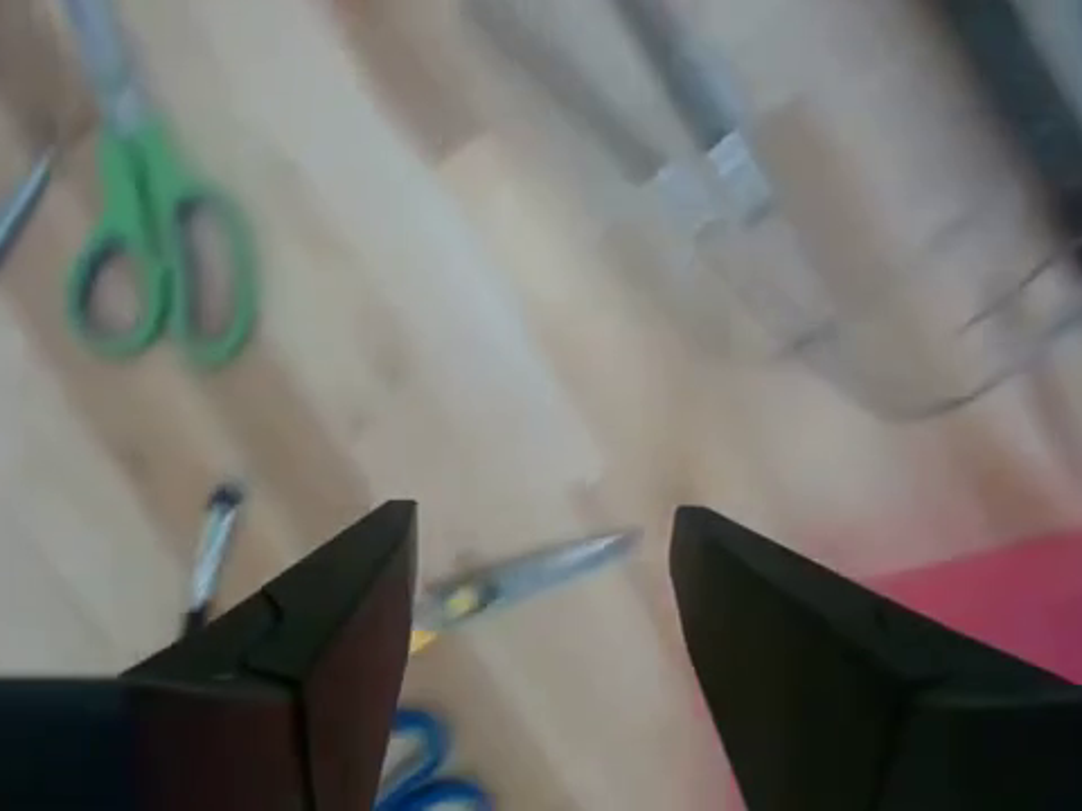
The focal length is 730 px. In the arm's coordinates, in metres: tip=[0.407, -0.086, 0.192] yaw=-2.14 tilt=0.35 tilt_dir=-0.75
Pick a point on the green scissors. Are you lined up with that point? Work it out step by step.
Green scissors: at (158, 199)
Spot straight below the gripper: (473, 448)
Error right in the image ≈ -0.130 m
Error up in the image ≈ 0.102 m
Image right, in the arm's axes = (cos(yaw), sin(yaw)) = (cos(-2.14), sin(-2.14)) = (-0.539, -0.842)
Image up, in the arm's axes = (-sin(yaw), cos(yaw)) = (0.842, -0.539)
Move = error right × image right + error up × image up = -0.130 × (-0.539, -0.842) + 0.102 × (0.842, -0.539) = (0.156, 0.054) m
Target = tip + move = (0.407, -0.086) + (0.156, 0.054) = (0.563, -0.032) m
Length of the move = √(0.156² + 0.054²) = 0.165 m
Lined up (within 0.02 m)? 0.165 ≥ 0.02, so no
